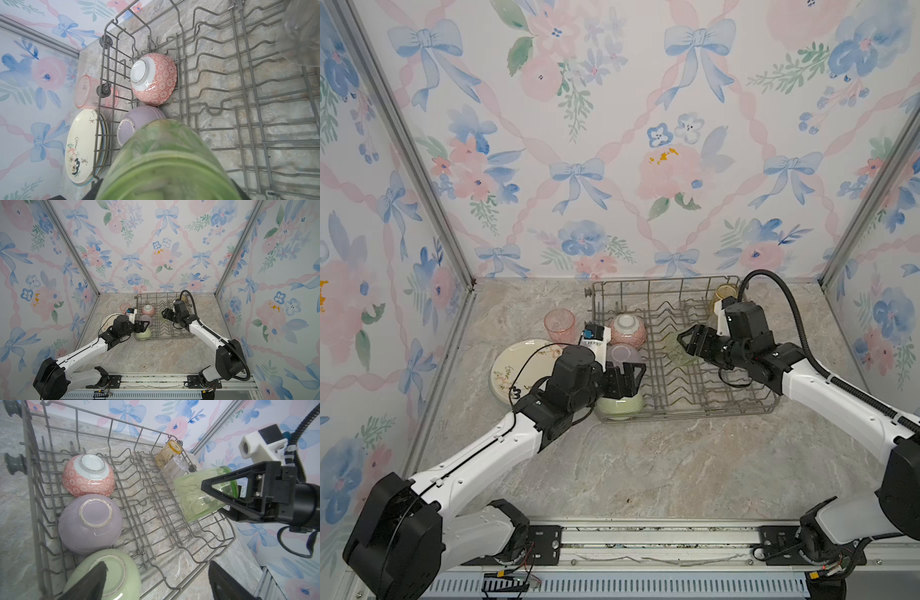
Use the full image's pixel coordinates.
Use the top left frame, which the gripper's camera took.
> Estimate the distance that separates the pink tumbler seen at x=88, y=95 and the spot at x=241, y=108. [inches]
~13.1 inches.
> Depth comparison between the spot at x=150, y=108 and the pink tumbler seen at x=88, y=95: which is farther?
The pink tumbler seen at x=88, y=95.
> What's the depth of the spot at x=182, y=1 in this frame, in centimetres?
~34.9 centimetres.
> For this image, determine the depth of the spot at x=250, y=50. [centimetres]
~23.3 centimetres.
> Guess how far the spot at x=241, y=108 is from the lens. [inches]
~8.8 inches.
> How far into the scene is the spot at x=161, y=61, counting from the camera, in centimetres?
~29.2 centimetres.
